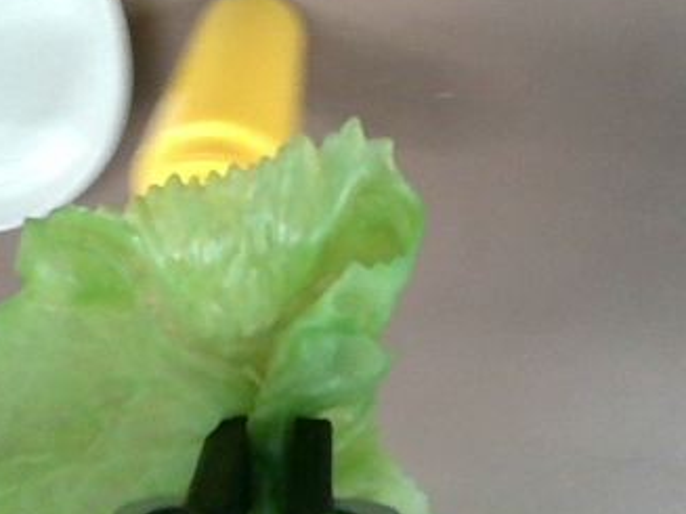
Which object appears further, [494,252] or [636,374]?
[636,374]

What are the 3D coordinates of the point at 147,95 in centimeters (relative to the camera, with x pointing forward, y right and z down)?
(38.1, -9.3, -7.8)

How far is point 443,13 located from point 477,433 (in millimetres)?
272

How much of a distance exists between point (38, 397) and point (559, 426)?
1.340 ft

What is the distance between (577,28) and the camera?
35.8 cm

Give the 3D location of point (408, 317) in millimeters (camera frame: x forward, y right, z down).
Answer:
(461, 36, 33)

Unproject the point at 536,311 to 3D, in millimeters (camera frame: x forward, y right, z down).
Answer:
(457, 107, 29)

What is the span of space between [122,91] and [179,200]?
0.229m

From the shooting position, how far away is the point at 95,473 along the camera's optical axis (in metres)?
0.158

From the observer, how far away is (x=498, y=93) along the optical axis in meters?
0.377

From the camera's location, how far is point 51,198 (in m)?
0.384

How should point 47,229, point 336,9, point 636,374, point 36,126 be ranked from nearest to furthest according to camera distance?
point 47,229 < point 336,9 < point 36,126 < point 636,374

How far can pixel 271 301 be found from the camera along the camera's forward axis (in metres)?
0.148

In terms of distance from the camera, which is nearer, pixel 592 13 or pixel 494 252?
pixel 592 13

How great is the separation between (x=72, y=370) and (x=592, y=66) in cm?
29.2

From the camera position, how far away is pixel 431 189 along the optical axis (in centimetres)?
40.9

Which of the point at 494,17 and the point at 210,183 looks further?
the point at 494,17

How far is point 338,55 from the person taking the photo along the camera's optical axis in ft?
1.201

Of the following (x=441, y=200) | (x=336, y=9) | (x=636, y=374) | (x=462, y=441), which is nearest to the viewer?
(x=336, y=9)

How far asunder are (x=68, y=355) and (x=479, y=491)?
43.8 cm

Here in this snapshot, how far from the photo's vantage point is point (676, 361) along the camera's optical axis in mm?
479

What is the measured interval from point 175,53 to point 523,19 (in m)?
0.159

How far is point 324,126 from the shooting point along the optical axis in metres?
0.389
